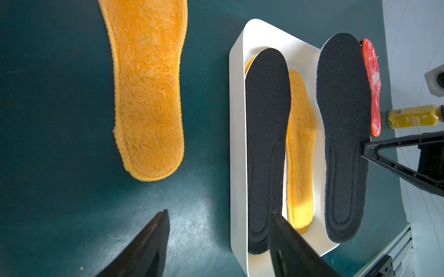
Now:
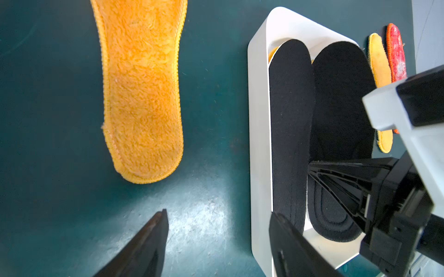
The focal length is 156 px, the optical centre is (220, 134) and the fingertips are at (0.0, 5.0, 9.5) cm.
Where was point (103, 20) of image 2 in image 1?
[115, 38]
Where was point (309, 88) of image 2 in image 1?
[286, 92]
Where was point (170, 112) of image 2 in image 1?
[173, 118]
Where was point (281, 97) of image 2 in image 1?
[259, 100]
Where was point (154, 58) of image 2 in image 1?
[159, 70]
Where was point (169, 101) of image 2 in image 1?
[171, 107]
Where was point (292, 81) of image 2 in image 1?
[270, 85]
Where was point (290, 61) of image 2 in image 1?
[267, 68]
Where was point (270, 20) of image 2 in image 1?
[247, 30]
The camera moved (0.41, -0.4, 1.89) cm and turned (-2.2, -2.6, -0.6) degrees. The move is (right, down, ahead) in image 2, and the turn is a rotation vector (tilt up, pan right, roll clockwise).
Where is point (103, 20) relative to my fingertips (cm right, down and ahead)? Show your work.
Match in image 1: (115, 38)
Lens distortion: small
With the camera's turn undone = (115, 38) rotated by (2.2, 2.6, 0.6) degrees = (124, 31)
Shift in x = 124 − 103 = 21 px
Pixels from centre = 124 − 220 = -96 px
Depth = (focal length × move right − pixels from centre × move ahead) / shift = (156 × 0.41 − (-96) × 1.89) / 21 = (63.96 − (-181.44)) / 21 = 245.4 / 21 = 11.7 cm
Right of the camera ≈ -8.8 cm
Down from the camera ≈ -8.1 cm
From the fingertips = (right, down, depth) − fingertips = (-8.8, -8.1, 11.7) − (0.0, 5.0, 9.5) = (-8.8, -13.1, 2.2) cm
Would closing now pinch that exact spot? no
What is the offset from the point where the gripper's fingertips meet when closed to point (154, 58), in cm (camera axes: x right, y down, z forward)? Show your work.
Match in image 1: (159, 70)
Lens distortion: small
With the camera's turn undone = (159, 70) rotated by (2.2, 2.6, 0.6) degrees = (167, 63)
Shift in x = 167 − 154 = 13 px
Pixels from centre = 167 − 220 = -53 px
Depth = (focal length × move right − pixels from centre × move ahead) / shift = (156 × 0.41 − (-53) × 1.89) / 13 = (63.96 − (-100.17)) / 13 = 164.13 / 13 = 12.6 cm
Right of the camera ≈ -5.3 cm
Down from the camera ≈ -5.8 cm
From the fingertips = (right, down, depth) − fingertips = (-5.3, -5.8, 12.6) − (0.0, 5.0, 9.5) = (-5.3, -10.8, 3.1) cm
Would closing now pinch that exact spot? no
